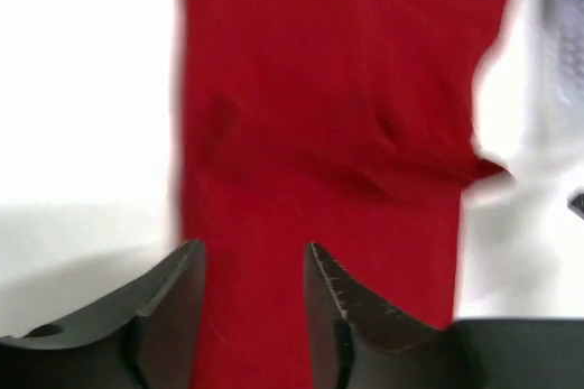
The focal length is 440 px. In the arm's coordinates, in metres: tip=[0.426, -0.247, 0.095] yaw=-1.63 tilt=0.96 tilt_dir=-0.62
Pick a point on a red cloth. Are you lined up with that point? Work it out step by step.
Red cloth: pixel (335, 42)
Where the gripper would land if it went straight down: (159, 221)
Offset right in the image ~ 0.107 m
Offset up in the image ~ 0.098 m
Image right, in the arm's axes = (cos(yaw), sin(yaw)) = (cos(-1.63), sin(-1.63)) = (-0.059, -0.998)
Image up, in the arm's axes = (-sin(yaw), cos(yaw)) = (0.998, -0.059)
Move = offset right * image right + offset up * image up = 0.107 * (-0.059, -0.998) + 0.098 * (0.998, -0.059) = (0.091, -0.113) m
New position = tip + move = (0.426, -0.247) + (0.091, -0.113) = (0.517, -0.360) m
Distance to move = sqrt(0.091**2 + (-0.113)**2) = 0.145 m
Lined up (within 0.02 m)? 0.145 >= 0.02, so no
